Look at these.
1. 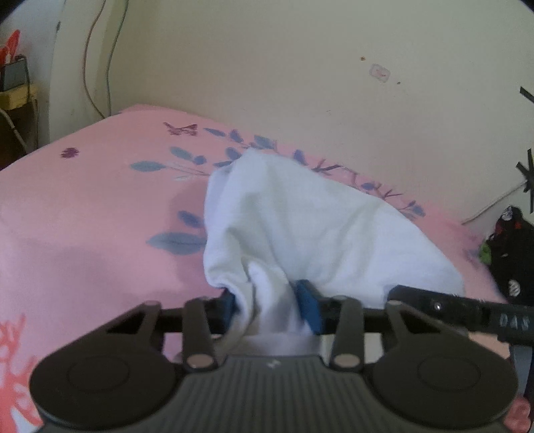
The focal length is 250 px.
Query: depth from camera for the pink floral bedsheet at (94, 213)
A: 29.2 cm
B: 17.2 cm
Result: B
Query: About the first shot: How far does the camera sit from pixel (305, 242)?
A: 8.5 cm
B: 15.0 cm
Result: B
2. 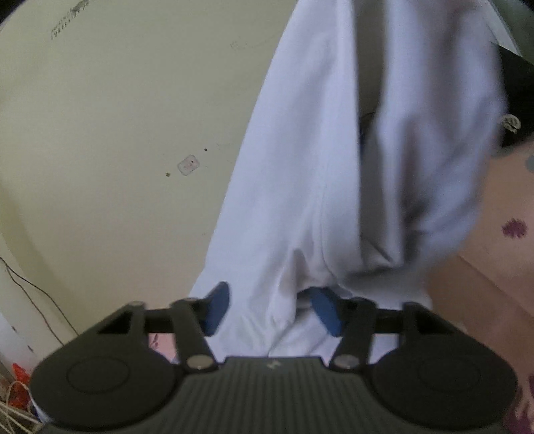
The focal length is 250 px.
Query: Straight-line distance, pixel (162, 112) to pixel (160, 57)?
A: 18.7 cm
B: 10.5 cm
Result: B
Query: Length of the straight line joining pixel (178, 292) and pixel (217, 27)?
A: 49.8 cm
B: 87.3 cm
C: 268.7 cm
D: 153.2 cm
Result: A
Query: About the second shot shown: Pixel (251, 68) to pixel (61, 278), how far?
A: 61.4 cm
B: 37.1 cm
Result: A
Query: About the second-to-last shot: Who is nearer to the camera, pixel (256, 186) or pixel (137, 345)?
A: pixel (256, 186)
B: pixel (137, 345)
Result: B
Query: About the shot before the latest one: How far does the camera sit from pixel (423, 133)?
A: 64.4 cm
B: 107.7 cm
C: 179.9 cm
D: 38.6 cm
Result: D
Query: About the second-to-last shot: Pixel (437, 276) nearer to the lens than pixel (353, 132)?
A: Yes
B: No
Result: A
